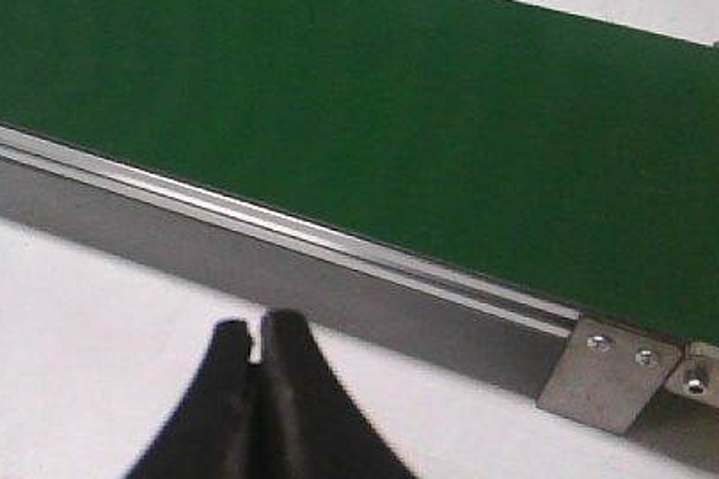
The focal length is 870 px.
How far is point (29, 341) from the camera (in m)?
0.36
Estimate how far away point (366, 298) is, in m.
0.34
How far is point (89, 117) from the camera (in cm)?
35.0
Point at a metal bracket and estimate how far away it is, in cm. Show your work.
Location: (609, 369)
Edge pixels: (563, 353), (650, 396)
Apparent size = sqrt((650 - 563)^2 + (396 - 353)^2) = 97 px
Actual size: about 3.3 cm
Distance = focal length * actual size / apparent size = 870 * 3.3 / 97 = 29.6 cm
